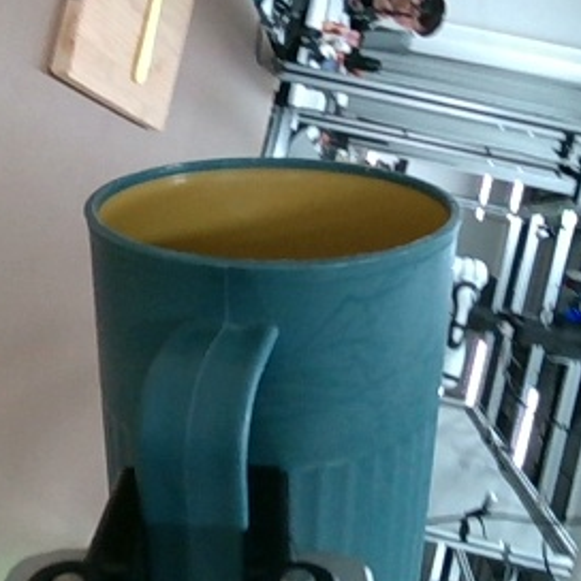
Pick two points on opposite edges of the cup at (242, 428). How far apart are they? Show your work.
Physical size ~ 6.6 cm
Opposite edges: (105, 440), (435, 412)
Apparent size = sqrt((435 - 105)**2 + (440 - 412)**2) = 331 px
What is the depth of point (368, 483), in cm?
15.3
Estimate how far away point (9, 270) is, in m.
0.66
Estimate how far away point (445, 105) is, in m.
1.87
